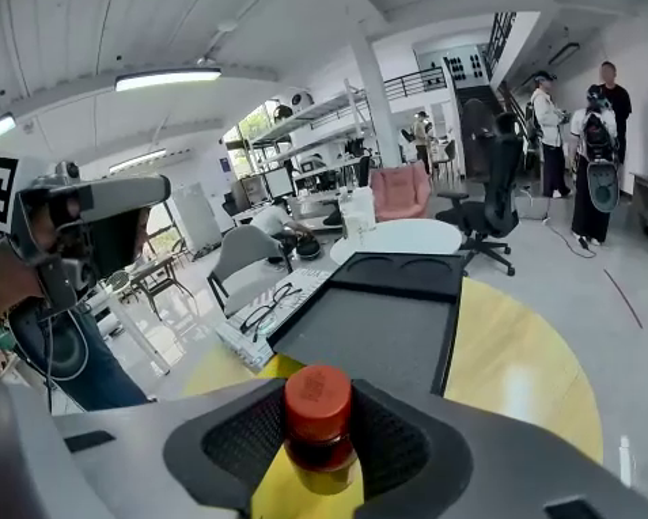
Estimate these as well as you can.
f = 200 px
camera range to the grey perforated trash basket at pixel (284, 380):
not in the image
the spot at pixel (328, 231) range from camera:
3.42 meters
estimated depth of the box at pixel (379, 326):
0.24 meters
